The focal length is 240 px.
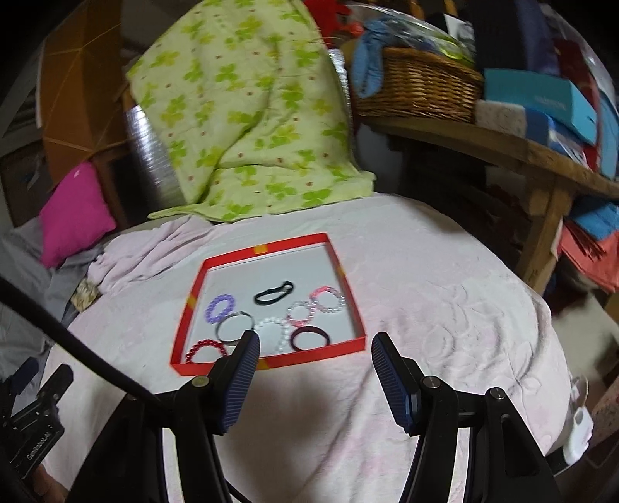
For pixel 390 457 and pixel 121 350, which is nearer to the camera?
pixel 390 457

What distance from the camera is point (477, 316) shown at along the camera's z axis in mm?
292

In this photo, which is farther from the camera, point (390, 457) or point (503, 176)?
point (503, 176)

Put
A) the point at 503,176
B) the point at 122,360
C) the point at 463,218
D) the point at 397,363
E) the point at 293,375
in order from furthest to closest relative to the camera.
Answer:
the point at 463,218, the point at 503,176, the point at 122,360, the point at 293,375, the point at 397,363

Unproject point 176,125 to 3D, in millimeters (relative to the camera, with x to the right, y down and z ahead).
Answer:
(-570, -610, 720)

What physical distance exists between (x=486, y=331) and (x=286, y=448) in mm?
303

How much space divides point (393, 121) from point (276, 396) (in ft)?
2.550

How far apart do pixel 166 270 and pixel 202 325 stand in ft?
1.064

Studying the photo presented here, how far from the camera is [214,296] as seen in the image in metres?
0.408

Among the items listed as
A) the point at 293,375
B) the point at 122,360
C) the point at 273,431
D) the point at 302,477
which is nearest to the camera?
the point at 302,477

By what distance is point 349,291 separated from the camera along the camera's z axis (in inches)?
13.61

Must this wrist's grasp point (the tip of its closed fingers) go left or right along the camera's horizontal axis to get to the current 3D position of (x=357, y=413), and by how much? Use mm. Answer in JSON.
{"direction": "right", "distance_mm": 46}

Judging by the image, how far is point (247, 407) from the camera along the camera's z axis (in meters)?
0.243

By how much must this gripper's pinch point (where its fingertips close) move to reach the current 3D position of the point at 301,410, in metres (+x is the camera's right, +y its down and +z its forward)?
(-0.014, 0.117, 0.106)

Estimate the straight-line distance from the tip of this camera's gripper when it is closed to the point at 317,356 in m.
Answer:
0.164

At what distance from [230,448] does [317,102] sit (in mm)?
1035

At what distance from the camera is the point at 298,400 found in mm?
245

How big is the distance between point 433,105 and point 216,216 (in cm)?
74.6

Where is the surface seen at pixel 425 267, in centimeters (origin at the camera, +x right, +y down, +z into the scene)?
(20.4, -1.1, 39.9)

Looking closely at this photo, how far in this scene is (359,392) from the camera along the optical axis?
0.797ft

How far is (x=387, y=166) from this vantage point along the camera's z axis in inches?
39.58

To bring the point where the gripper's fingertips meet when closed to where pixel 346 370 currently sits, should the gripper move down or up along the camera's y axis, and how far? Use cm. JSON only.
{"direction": "down", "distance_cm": 8.1}

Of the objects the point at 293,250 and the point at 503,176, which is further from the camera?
the point at 503,176

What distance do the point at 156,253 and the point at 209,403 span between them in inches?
25.36

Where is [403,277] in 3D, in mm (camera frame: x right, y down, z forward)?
(153, 8, 387)

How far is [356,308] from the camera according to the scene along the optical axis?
31.6 centimetres

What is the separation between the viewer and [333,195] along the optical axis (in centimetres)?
69.0
